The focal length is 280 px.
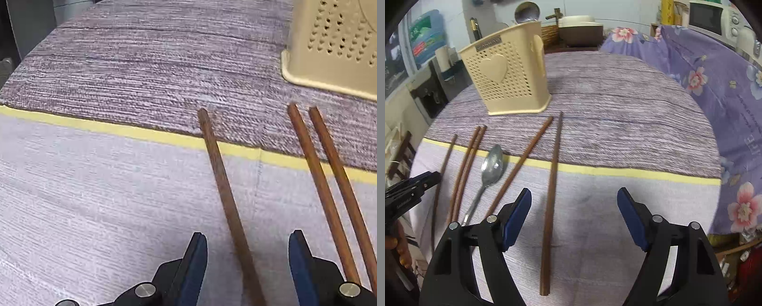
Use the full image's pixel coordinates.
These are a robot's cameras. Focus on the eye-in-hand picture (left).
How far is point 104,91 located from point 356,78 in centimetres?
22.2

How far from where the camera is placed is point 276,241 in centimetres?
13.6

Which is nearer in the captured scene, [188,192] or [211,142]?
[188,192]

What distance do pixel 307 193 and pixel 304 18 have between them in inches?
5.31

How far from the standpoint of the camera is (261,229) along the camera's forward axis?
142 millimetres

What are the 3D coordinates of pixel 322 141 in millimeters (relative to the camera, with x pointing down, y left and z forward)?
(-9, -94, 179)

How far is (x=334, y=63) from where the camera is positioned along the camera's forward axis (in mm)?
204

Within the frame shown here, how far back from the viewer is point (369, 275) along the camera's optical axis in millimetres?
115

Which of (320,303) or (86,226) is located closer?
(320,303)

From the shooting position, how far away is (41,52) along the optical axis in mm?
299

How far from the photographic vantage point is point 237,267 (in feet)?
0.42

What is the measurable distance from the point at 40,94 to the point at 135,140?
0.13 meters

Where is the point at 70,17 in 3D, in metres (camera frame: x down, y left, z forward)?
(-0.483, 0.448, 0.844)

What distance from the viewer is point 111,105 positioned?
0.708 feet

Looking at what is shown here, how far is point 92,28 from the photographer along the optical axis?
0.33 metres

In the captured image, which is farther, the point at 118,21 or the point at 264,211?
the point at 118,21

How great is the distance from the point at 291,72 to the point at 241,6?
0.20 m

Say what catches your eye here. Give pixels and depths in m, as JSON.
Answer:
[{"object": "cream perforated utensil holder", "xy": [373, 16], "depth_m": 0.157}]
